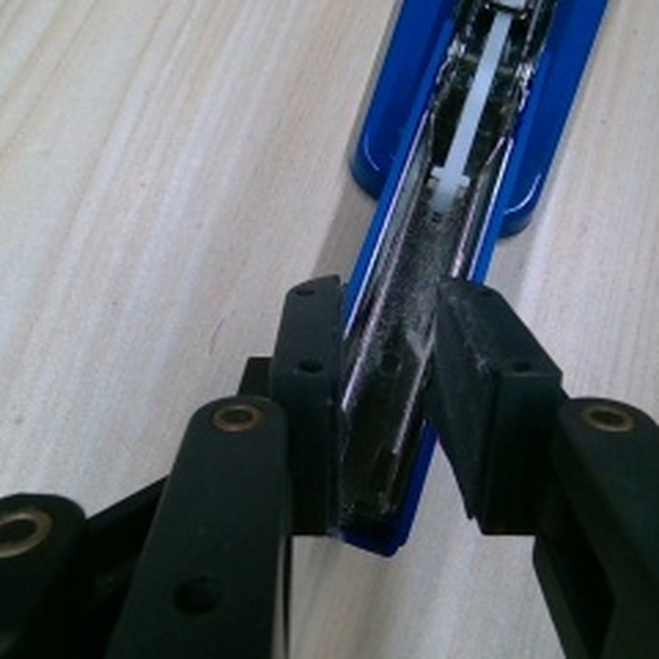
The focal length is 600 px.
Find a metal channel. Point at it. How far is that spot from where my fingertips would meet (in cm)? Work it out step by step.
Where the fingertips would meet: at (402, 340), depth ≈ 11.2 cm
Metal channel: at (457, 163), depth ≈ 11.3 cm
Forward = object depth − fingertip depth = 11.3 − 11.2 = 0.1 cm
Right of the fingertips ≈ 1.1 cm
Down from the fingertips ≈ -3.4 cm
Straight-line distance = √(forward² + right² + down²) = √(0.1² + 1.1² + (-3.4)²) = 3.6 cm
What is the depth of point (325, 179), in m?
0.158
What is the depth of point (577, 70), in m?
0.162
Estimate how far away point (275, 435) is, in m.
0.070
